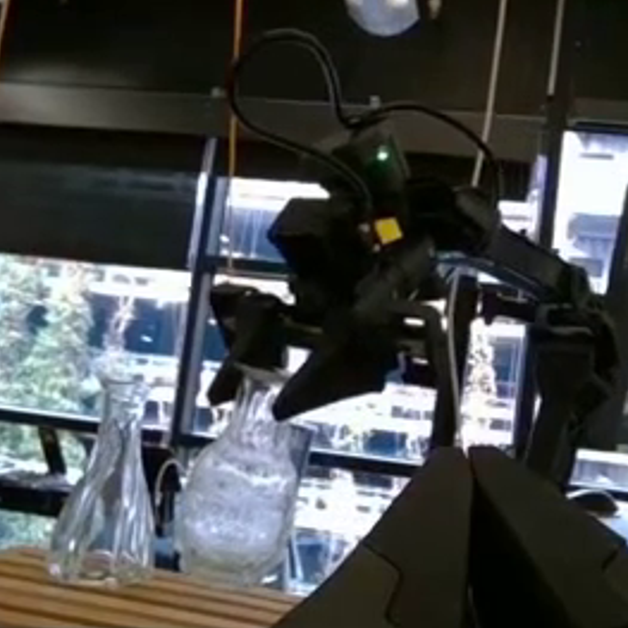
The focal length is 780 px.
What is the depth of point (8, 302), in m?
3.452
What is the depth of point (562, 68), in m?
3.299
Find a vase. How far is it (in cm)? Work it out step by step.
Position in the image: (235, 514)
Endpoints: (219, 582), (271, 373)
Size in pixels = √((271 - 219)² + (582 - 373)²) = 215 px
Actual size ≈ 13.3 cm
Depth = focal length × actual size / size in pixels = 780 × 13.3 / 215 = 48.3 cm
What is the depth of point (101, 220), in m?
3.445
